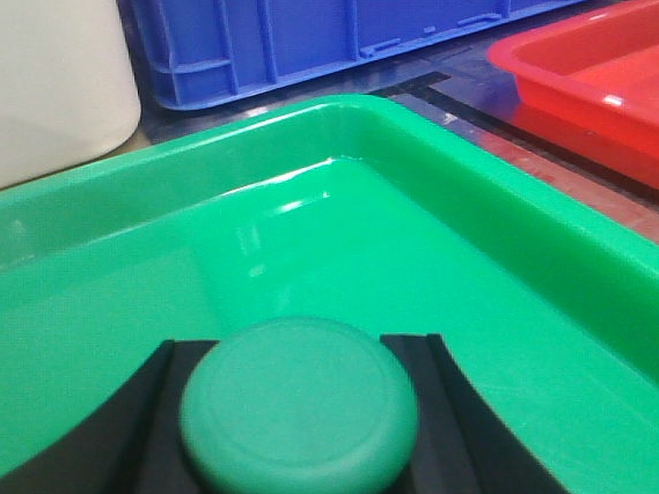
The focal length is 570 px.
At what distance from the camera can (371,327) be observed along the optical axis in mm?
214

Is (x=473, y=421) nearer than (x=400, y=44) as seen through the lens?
Yes

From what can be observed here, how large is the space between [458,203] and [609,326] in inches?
3.17

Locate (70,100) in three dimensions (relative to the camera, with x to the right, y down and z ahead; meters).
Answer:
(-0.145, -0.082, 0.311)

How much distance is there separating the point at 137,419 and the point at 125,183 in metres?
0.207

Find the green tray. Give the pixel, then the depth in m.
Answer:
(326, 221), 0.270 m

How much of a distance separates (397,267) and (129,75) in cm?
21.7

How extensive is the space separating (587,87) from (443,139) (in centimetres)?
8.7

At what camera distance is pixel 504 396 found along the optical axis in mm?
185

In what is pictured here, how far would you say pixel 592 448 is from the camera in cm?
16.9

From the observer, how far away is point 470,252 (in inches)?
9.51

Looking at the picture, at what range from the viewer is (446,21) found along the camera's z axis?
43.9cm

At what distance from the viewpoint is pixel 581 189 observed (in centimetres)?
27.7

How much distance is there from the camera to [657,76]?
36.2 cm

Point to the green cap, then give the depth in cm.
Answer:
[299,415], 8.6 cm

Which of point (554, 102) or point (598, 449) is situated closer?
point (598, 449)

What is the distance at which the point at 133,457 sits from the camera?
8.3 centimetres

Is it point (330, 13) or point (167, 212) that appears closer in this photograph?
point (167, 212)

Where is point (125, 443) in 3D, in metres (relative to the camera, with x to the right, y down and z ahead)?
(-0.029, 0.028, 0.080)
